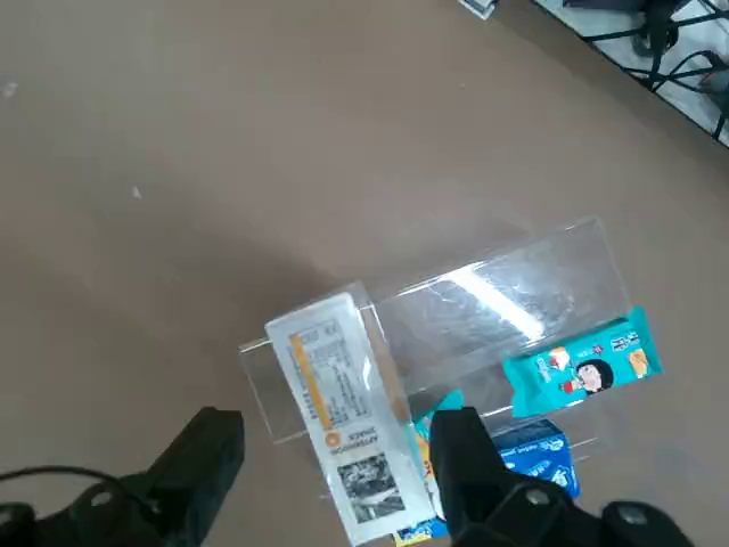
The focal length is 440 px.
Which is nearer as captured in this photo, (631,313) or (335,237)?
(631,313)

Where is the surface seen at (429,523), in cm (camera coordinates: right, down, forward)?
(5.6, 22.4, 39.9)

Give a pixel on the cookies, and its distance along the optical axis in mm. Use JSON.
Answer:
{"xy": [343, 421], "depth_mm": 170}

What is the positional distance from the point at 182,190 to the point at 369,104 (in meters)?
0.222

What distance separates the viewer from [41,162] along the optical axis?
47.5 centimetres

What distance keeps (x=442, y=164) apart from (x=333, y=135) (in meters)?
0.122

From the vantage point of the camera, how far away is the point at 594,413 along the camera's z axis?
482 millimetres

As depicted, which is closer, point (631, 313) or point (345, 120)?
point (631, 313)

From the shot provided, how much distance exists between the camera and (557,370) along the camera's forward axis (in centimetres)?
35.2

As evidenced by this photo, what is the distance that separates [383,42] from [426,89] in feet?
0.223

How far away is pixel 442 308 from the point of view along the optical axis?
33.0 cm

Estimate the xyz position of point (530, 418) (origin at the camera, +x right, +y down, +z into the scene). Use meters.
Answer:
(0.163, 0.142, 0.442)

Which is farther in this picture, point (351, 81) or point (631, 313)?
point (351, 81)

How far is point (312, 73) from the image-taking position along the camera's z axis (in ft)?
1.543

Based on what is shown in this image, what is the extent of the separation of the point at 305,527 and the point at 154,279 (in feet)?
1.055

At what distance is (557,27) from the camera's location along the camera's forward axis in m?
0.468

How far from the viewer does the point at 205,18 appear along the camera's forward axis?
46.9 cm

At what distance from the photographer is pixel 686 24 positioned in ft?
1.516
